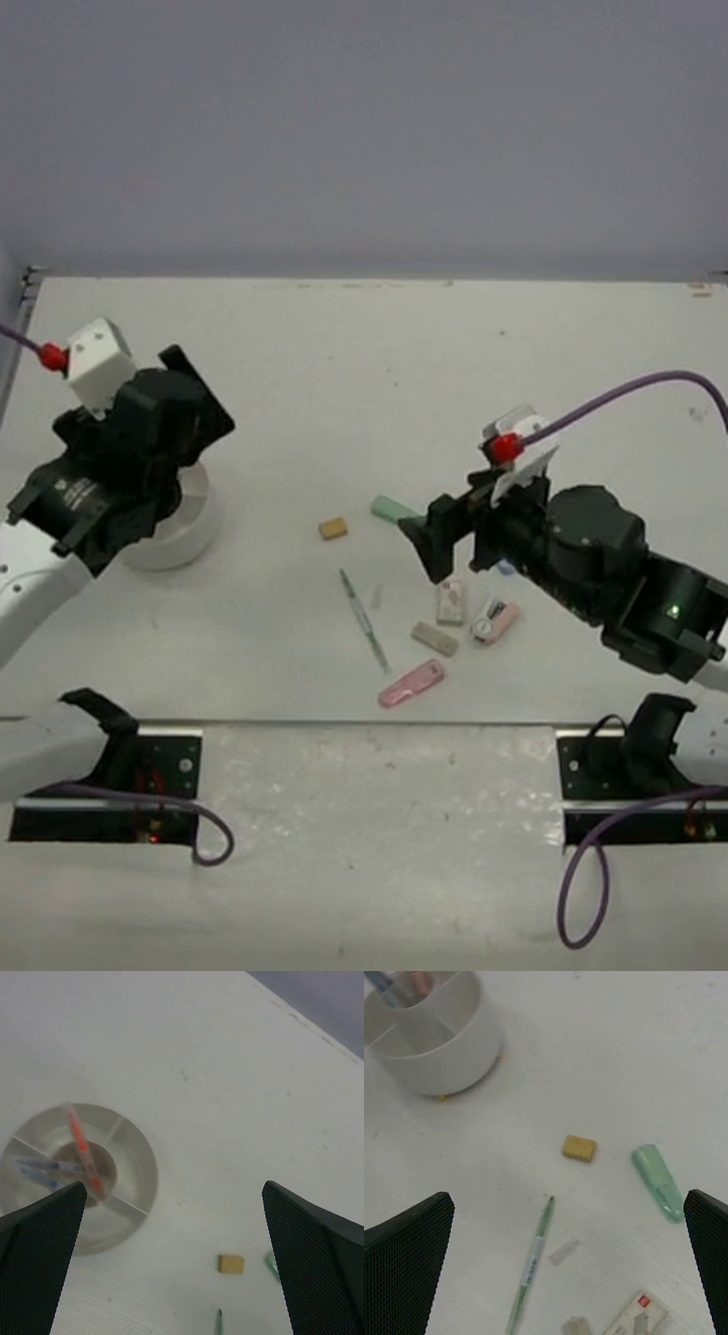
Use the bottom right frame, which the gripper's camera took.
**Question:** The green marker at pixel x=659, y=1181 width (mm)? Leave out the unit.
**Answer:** 26

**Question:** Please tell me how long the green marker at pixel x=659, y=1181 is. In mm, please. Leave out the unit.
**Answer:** 85

